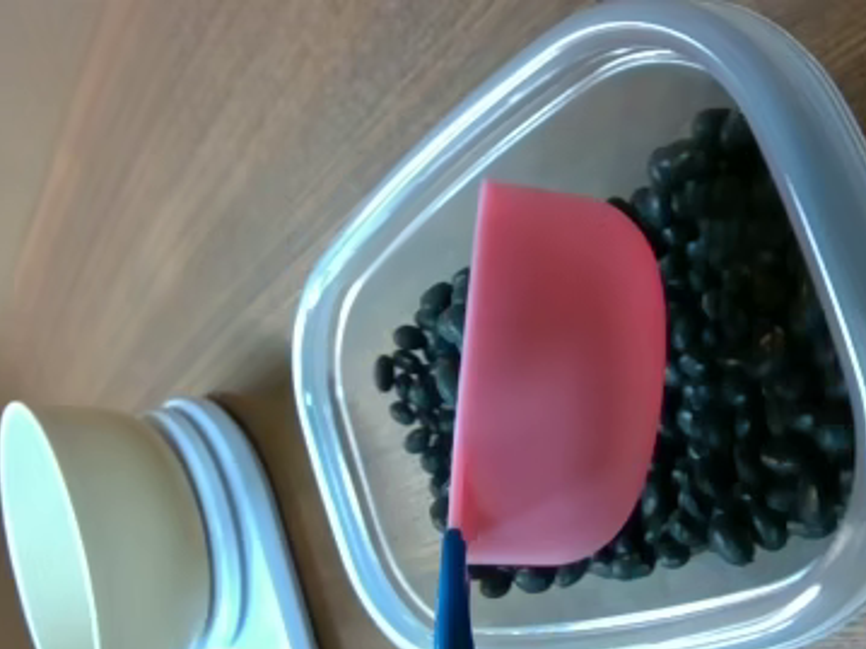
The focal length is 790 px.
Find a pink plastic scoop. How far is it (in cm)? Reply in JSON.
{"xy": [551, 399], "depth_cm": 12.7}
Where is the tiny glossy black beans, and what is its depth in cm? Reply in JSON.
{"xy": [744, 341], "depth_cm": 15.0}
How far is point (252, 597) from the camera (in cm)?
40.2
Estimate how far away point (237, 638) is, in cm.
42.5
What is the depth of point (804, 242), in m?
0.11
